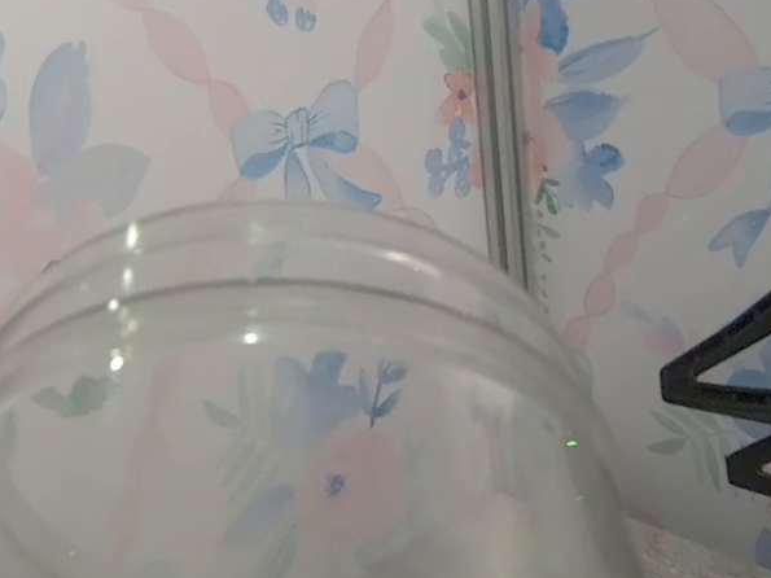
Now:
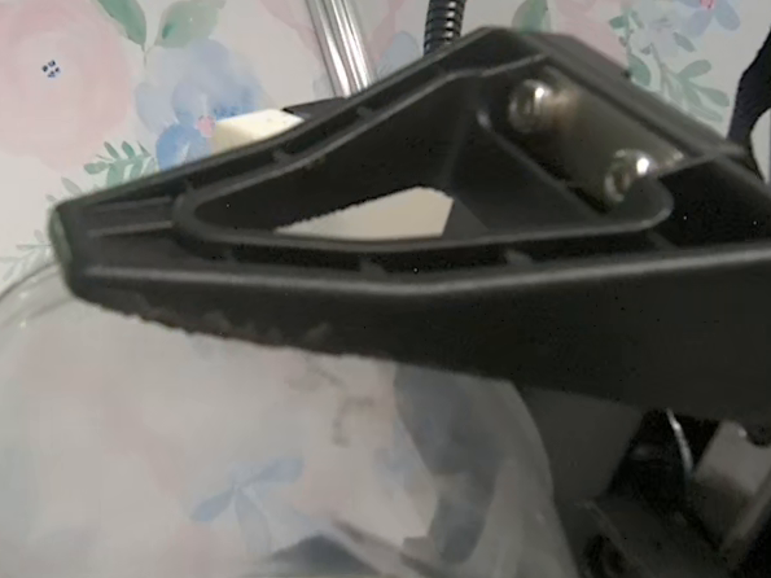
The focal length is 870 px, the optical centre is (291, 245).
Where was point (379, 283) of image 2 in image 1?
moved
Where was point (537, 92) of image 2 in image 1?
moved
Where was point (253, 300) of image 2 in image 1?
moved
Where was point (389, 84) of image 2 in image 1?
moved
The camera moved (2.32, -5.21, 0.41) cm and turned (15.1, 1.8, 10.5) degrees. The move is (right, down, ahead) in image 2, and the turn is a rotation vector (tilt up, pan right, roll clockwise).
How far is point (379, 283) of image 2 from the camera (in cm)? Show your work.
Match in image 1: it moved, so can't triangulate
Depth ≈ 8.6 cm
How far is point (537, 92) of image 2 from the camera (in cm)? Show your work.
Match in image 1: it moved, so can't triangulate
Depth ≈ 11.8 cm
